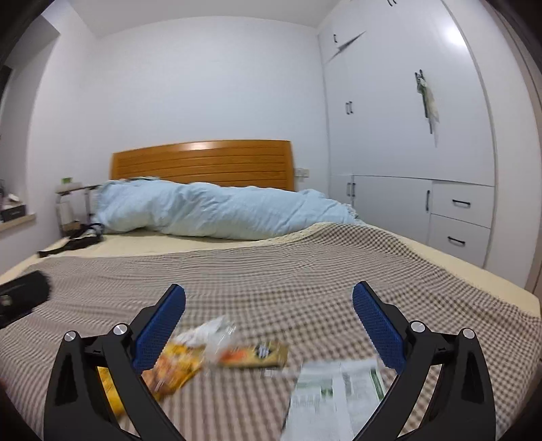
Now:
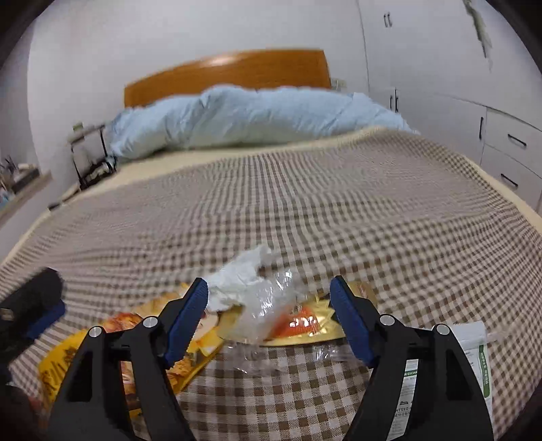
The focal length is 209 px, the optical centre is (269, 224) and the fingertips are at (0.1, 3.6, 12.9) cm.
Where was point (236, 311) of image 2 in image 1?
[202, 348]
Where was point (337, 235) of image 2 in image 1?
[274, 312]
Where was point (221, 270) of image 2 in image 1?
[193, 330]
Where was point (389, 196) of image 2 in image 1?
[319, 283]
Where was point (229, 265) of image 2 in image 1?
[199, 328]
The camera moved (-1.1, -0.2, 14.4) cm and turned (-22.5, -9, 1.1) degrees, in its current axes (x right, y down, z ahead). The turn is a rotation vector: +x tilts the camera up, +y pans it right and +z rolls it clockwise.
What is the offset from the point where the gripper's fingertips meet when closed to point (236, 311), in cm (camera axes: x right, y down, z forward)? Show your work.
Same point in image 1: (202, 348)
Lens distortion: too large to triangulate
Depth ≈ 14.8 cm
Right of the camera ≈ -2.5 cm
Down from the camera ≈ 6.6 cm
Offset = (right, down, depth) - fingertips = (-2.5, 6.6, 14.8) - (0.1, 3.6, 12.9) = (-2.6, 3.0, 1.9) cm
Between the fingers? no
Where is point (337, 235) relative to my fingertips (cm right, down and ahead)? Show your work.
Same point in image 1: (274, 312)
Lens distortion: too large to triangulate
Depth ≈ 22.8 cm
Right of the camera ≈ 7.7 cm
Down from the camera ≈ 1.2 cm
Offset = (right, down, depth) - fingertips = (7.7, 1.2, 22.8) - (0.1, 3.6, 12.9) = (7.6, -2.4, 9.9) cm
Between the fingers? no
